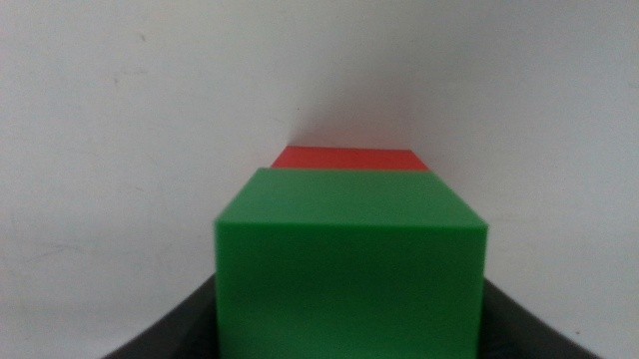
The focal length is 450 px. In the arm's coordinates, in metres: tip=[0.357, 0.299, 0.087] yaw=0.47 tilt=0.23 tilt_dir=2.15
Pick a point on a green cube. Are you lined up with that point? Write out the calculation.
Green cube: at (351, 245)
Going straight down, the gripper lands at: (340, 303)
Offset right in the picture ≈ 0.002 m
Offset up in the picture ≈ 0.024 m
Picture right, in the arm's axes = (cos(yaw), sin(yaw)) = (cos(0.47), sin(0.47)) = (0.892, 0.453)
Picture up, in the arm's axes = (-sin(yaw), cos(yaw)) = (-0.453, 0.892)
Move = offset right · picture right + offset up · picture up = 0.002 · (0.892, 0.453) + 0.024 · (-0.453, 0.892) = (-0.009, 0.022) m
New position = tip + move = (0.357, 0.299) + (-0.009, 0.022) = (0.348, 0.321) m
Distance to move = √((-0.009)² + 0.022²) = 0.024 m
Lined up (within 0.02 m)? 0.024 ≥ 0.02, so no
